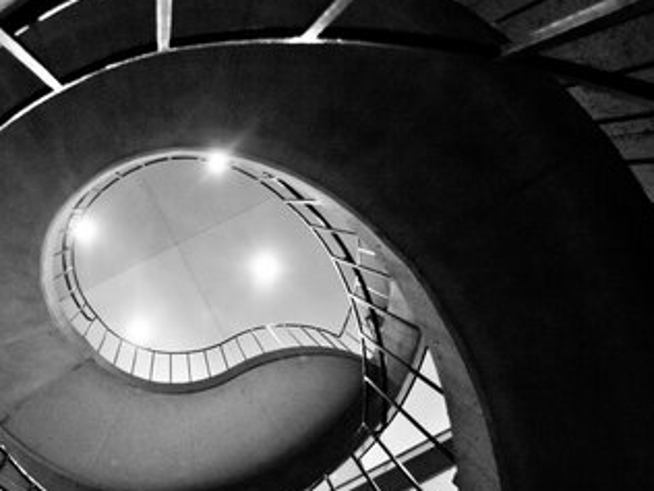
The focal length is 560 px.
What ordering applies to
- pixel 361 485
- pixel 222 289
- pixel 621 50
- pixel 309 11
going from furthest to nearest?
1. pixel 222 289
2. pixel 361 485
3. pixel 621 50
4. pixel 309 11

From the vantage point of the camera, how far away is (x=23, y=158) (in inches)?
160

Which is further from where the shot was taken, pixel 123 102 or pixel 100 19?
pixel 123 102

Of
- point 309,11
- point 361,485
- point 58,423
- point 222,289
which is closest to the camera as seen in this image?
point 309,11

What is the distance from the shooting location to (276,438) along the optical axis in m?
6.22

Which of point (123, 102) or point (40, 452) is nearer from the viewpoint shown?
point (123, 102)

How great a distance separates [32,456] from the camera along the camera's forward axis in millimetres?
5339

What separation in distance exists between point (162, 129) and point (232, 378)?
3.04 metres

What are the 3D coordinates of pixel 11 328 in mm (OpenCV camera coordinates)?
(-2955, 762, 4817)

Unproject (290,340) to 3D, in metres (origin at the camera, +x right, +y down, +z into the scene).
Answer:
(-0.77, 1.96, 11.41)

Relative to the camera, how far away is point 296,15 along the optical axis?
327 centimetres

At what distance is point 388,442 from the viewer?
9.69 metres

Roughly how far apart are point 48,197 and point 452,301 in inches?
127

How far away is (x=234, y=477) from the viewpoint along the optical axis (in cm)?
610

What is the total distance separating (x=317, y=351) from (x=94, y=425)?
2563mm

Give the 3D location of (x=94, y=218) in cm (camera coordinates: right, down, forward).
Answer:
(-447, -53, 1030)

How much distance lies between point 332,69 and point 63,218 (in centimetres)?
271

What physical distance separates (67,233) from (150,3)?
2.96 m

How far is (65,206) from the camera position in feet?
14.6

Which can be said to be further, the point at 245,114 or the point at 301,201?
the point at 301,201

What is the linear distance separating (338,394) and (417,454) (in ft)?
12.5

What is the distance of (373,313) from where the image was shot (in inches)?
220

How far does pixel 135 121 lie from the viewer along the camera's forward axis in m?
3.99
